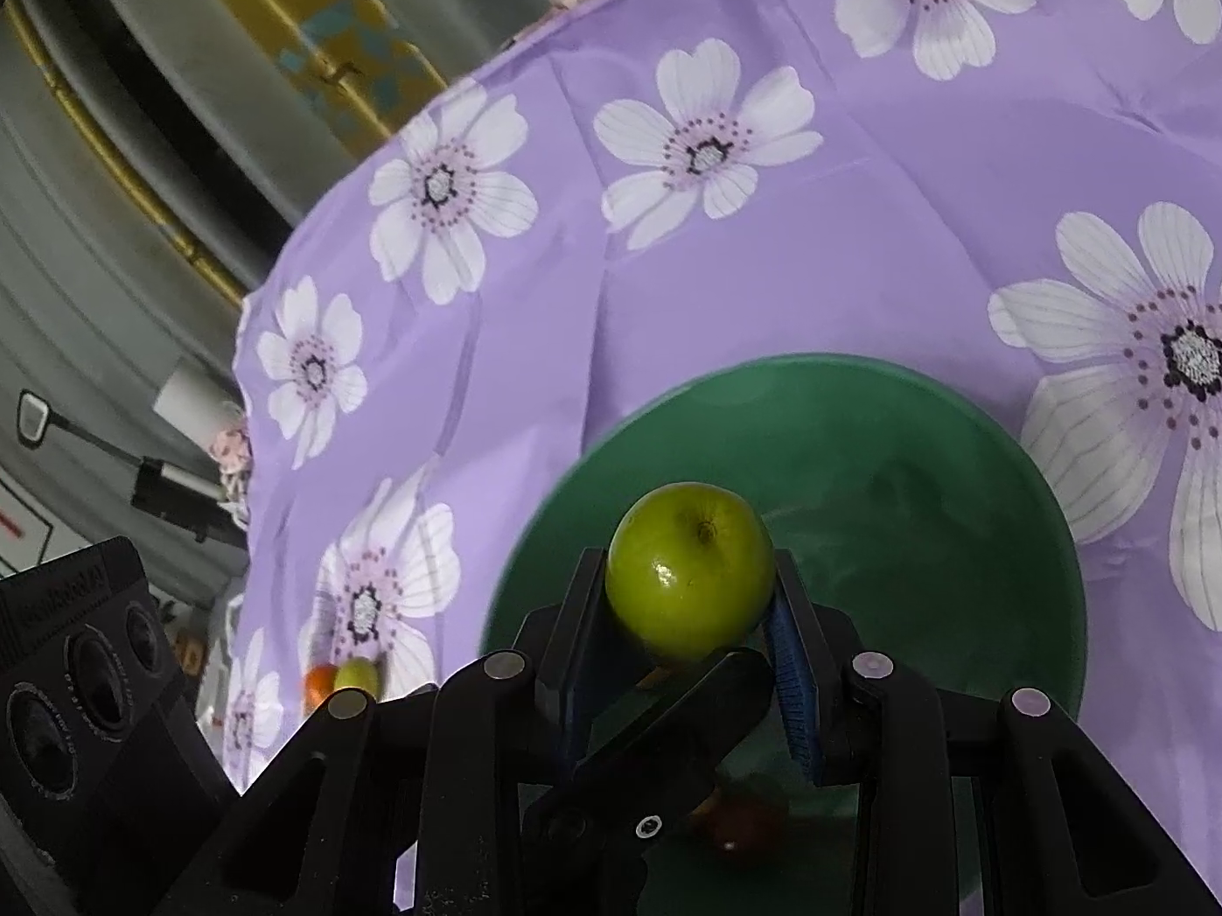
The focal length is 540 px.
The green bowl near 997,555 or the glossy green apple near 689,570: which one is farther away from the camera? The green bowl.
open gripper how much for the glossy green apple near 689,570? 3.3cm.
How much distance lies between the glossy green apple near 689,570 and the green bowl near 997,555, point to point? 13.0cm.
